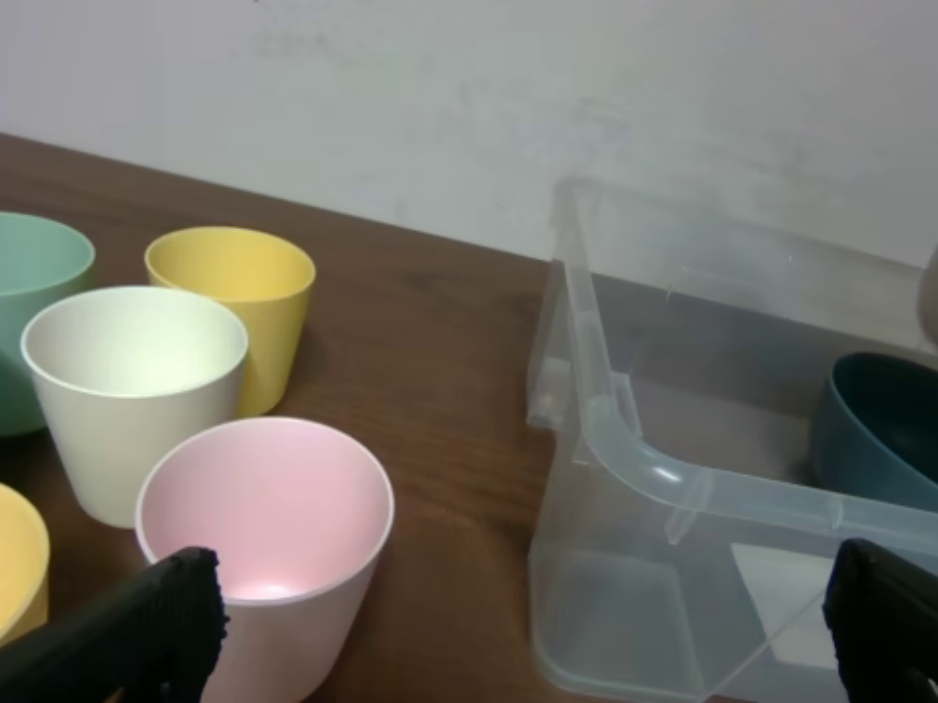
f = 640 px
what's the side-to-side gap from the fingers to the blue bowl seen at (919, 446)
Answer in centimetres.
right by 27.3cm
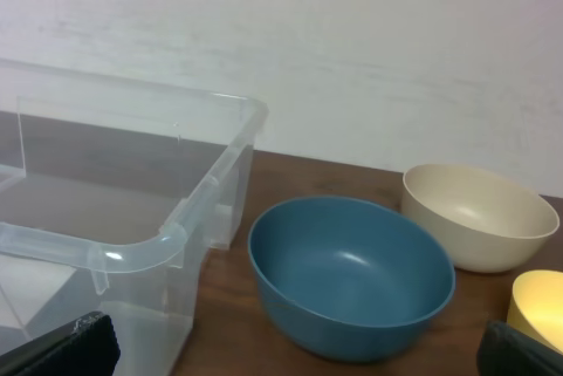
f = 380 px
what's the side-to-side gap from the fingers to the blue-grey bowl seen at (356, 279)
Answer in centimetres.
right by 6.1cm
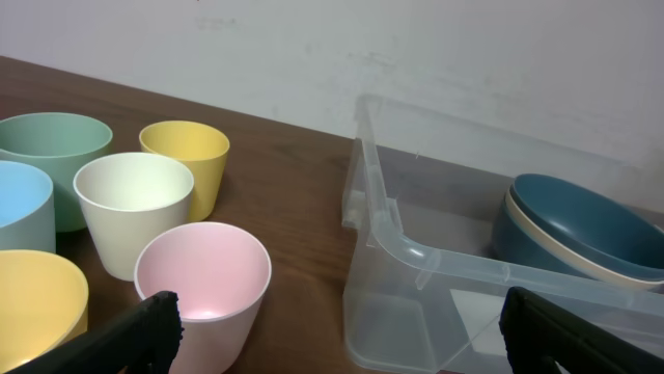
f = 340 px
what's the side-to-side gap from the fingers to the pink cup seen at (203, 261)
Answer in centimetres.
left by 9.2cm
